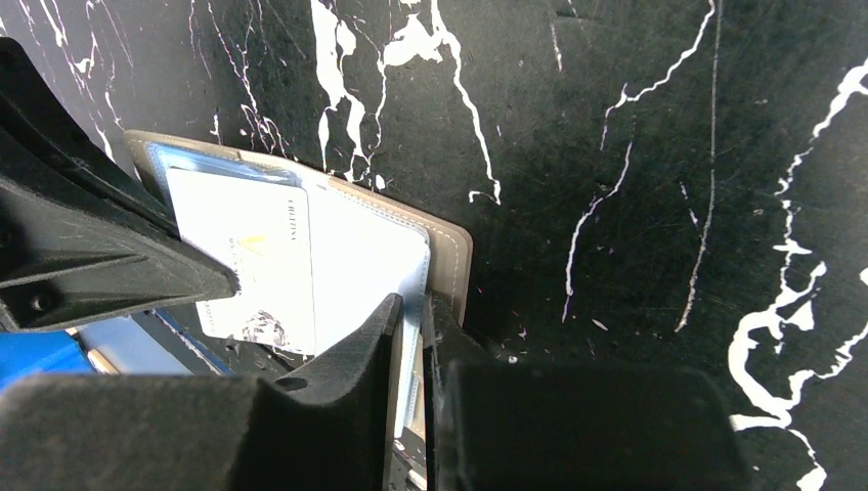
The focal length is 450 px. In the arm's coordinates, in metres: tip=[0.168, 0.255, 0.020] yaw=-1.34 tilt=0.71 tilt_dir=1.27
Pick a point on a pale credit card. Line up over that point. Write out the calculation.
Pale credit card: at (243, 217)
Where the gripper would land: (415, 299)
Offset right in the image ≈ -0.076 m
Offset up in the image ≈ 0.014 m
Image right, in the arm's axes = (cos(yaw), sin(yaw)) = (cos(-1.34), sin(-1.34)) = (0.229, -0.973)
Image up, in the arm's axes = (-sin(yaw), cos(yaw)) = (0.973, 0.229)
Move = offset right × image right + offset up × image up = -0.076 × (0.229, -0.973) + 0.014 × (0.973, 0.229) = (-0.004, 0.077) m
Target = tip + move = (0.168, 0.255) + (-0.004, 0.077) = (0.164, 0.332) m
Length of the move = √((-0.004)² + 0.077²) = 0.077 m
Lined up before the move (within 0.02 m)? 0.077 ≥ 0.02, so no
